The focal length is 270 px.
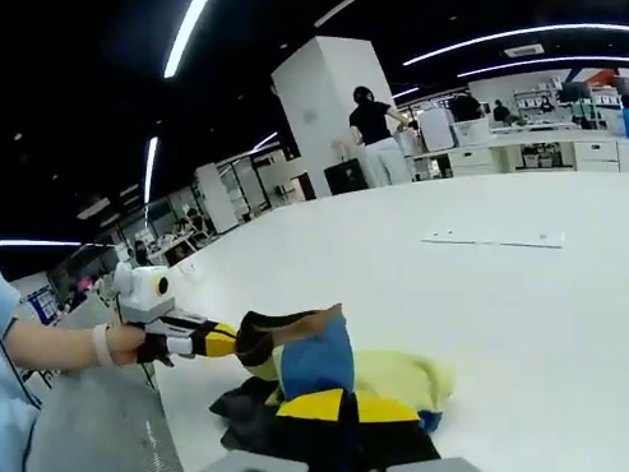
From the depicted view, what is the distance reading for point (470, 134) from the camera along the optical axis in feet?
6.443

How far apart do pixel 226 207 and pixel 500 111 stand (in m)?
6.375

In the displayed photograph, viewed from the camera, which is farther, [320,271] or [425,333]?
[320,271]

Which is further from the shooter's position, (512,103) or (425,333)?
(512,103)

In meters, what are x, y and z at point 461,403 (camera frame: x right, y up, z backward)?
(0.127, -0.146, -0.176)

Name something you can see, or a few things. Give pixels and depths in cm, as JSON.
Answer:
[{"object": "garment", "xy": [317, 359], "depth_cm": 13.0}, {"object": "white pillar", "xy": [329, 116], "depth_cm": 291.1}, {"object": "thin flat white sheet", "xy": [493, 240], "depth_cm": 41.4}]

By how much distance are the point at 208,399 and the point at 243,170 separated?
6.068 meters

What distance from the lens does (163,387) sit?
362mm

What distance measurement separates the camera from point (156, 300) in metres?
0.300

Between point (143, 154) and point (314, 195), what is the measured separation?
3.299m

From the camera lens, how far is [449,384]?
0.586 feet

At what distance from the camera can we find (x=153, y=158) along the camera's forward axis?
173.73 inches

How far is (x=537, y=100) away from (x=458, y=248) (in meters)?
6.192

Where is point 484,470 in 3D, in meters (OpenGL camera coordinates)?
(0.120, -0.168, -0.108)

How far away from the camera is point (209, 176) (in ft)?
19.415

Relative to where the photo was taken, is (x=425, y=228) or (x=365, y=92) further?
(x=365, y=92)

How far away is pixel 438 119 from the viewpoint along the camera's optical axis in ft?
6.897

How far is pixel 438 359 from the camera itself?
23.9 cm
